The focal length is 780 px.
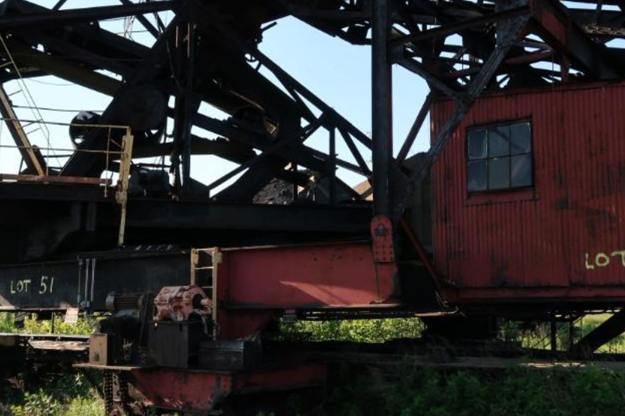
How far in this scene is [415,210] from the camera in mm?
11281

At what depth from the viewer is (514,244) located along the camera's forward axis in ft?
31.3

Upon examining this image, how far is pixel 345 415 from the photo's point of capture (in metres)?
8.98

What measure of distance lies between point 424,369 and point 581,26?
18.0 ft

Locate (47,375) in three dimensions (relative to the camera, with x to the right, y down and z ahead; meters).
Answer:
(-4.62, 2.93, 13.70)

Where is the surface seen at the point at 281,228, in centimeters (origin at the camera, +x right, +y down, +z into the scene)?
(-47, 32, 1183)

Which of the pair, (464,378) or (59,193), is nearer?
(464,378)

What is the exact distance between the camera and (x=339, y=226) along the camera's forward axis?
12.1m

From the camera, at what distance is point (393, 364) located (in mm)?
9112

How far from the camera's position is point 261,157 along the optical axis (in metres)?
13.8

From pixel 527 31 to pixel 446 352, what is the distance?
3990mm

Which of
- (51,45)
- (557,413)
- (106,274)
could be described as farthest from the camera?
(51,45)

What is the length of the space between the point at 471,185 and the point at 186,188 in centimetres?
524

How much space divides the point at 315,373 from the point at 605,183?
4.13 meters

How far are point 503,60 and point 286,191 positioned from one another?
7.31 m

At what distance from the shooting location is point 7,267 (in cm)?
1196

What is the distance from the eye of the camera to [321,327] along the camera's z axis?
1758 centimetres

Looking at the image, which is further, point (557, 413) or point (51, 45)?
point (51, 45)

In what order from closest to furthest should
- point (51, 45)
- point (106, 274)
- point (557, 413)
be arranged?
point (557, 413) → point (106, 274) → point (51, 45)

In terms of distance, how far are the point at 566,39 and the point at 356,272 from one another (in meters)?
4.18

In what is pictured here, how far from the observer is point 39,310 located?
11.5m

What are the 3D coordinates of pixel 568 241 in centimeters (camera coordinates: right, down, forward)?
(307, 40, 922)

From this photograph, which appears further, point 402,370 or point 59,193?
point 59,193
